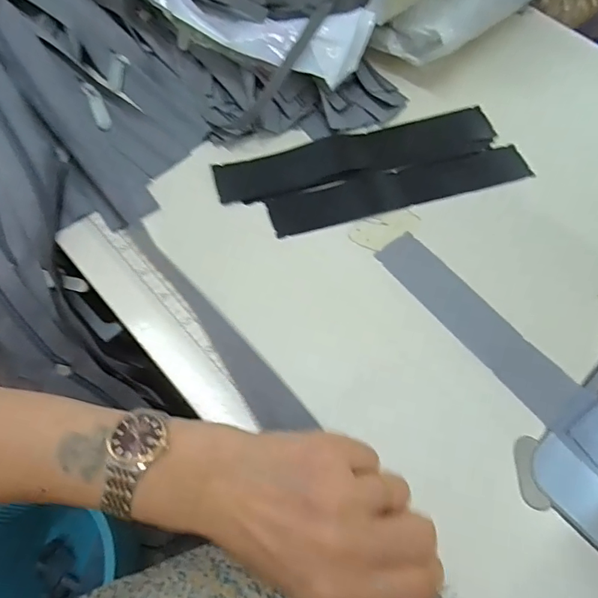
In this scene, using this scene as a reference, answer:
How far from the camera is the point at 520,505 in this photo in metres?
0.264

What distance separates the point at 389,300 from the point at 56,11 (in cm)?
37.9

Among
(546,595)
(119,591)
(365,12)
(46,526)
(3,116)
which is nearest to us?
(546,595)

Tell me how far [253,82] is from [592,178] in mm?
295

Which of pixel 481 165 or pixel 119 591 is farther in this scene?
pixel 119 591

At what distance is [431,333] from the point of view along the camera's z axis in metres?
0.303

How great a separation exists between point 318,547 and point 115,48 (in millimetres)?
422

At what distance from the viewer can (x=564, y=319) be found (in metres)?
0.322

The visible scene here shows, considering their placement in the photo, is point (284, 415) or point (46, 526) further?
point (46, 526)

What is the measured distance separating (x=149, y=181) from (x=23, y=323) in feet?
0.463

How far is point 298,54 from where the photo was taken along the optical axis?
0.354m

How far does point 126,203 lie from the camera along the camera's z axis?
340mm

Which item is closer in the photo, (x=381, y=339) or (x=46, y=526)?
(x=381, y=339)

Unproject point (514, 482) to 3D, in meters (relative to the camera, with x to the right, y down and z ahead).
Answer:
(0.129, 0.110, 0.269)

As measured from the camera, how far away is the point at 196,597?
0.394m

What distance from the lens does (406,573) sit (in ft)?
0.658

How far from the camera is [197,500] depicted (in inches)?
8.74

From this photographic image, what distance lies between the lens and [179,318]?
1.005ft

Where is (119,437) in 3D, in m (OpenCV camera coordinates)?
(-0.091, 0.070, 0.226)

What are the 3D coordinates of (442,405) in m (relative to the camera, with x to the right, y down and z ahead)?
(0.090, 0.067, 0.283)

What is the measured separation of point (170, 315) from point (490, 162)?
0.291 metres

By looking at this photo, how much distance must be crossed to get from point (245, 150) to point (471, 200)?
19.0 cm

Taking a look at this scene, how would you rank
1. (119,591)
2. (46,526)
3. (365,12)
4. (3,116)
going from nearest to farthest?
(3,116)
(365,12)
(119,591)
(46,526)
